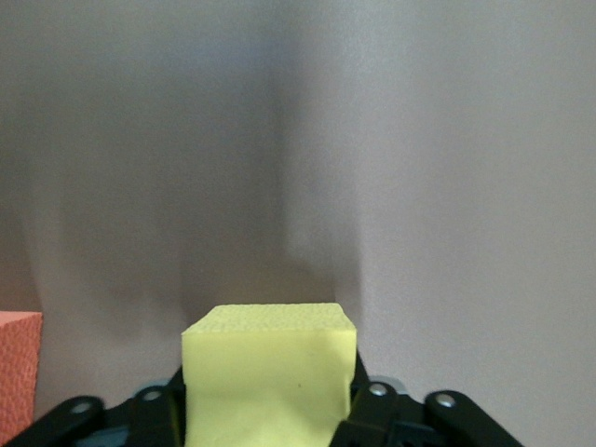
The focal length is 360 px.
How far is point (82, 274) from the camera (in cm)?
17.1
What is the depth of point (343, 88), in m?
0.190
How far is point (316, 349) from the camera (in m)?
0.125
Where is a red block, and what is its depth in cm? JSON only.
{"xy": [20, 326], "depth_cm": 15.2}
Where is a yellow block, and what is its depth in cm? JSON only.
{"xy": [267, 368], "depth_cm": 12.4}
